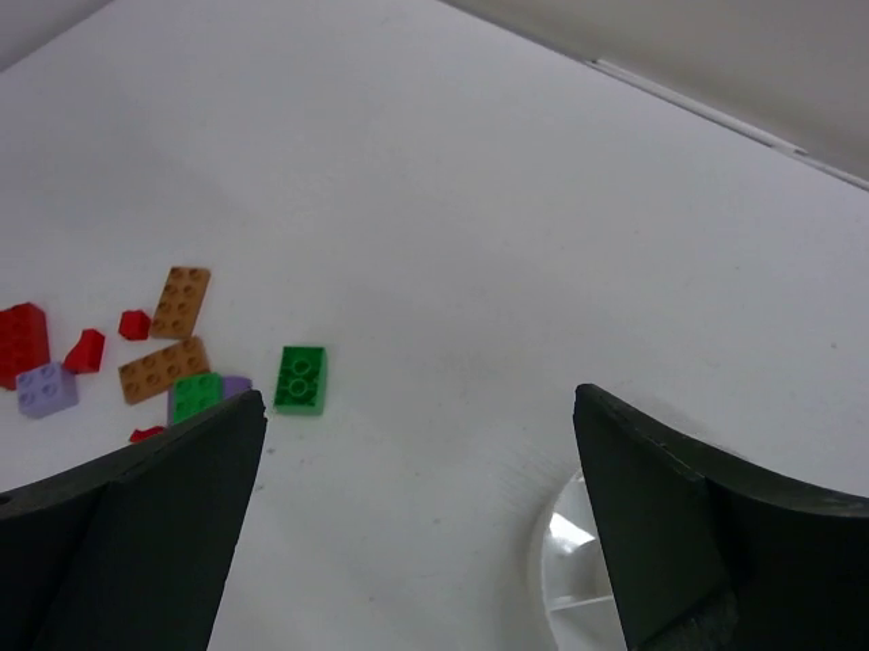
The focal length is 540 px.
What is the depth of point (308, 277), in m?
0.450
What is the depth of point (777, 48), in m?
0.463
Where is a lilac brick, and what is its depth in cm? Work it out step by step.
Pixel: (46, 389)
Endpoints: (38, 368), (54, 412)
Size in pixels = √((54 - 38)² + (412 - 368)²) = 47 px
Actual size ≈ 3.4 cm
Depth = focal length · actual size / size in pixels = 540 · 3.4 / 47 = 39.1 cm
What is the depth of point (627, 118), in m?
0.520
